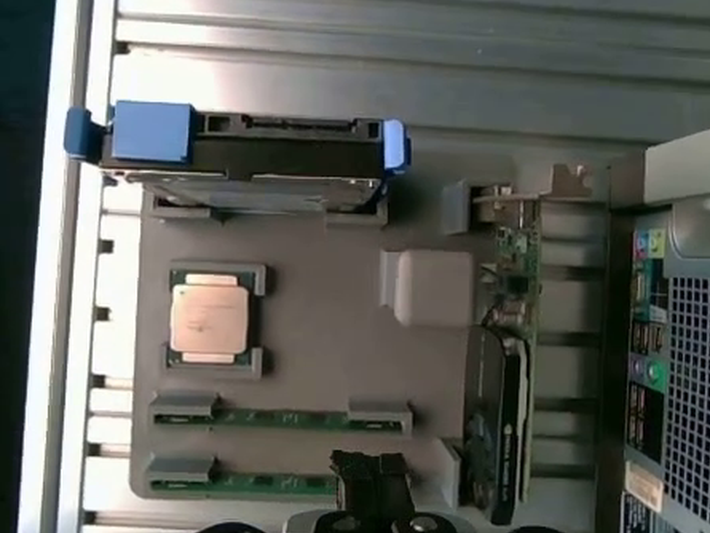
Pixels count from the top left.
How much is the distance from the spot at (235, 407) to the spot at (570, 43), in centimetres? It's about 29.9 cm.
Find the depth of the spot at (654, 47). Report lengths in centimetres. Around 38.7 cm.
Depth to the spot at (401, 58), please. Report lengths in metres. The depth is 0.379 m.
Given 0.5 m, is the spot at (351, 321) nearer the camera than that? yes
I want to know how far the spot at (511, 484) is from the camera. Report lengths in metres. It's roughly 0.303 m from the lens.
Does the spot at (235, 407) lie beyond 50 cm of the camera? no
